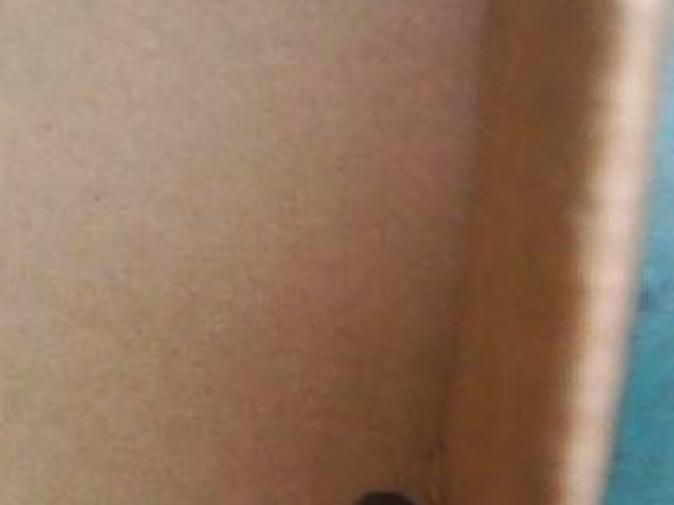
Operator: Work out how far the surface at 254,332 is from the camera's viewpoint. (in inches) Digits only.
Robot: 6.3
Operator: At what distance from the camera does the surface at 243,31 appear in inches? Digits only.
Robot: 6.2
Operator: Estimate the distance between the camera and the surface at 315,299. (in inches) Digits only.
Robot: 6.2
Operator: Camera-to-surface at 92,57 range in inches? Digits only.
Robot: 6.3
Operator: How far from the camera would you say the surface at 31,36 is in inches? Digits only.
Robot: 6.3
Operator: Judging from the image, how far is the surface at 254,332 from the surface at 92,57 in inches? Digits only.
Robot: 1.7
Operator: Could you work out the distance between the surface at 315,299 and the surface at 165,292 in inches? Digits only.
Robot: 0.8
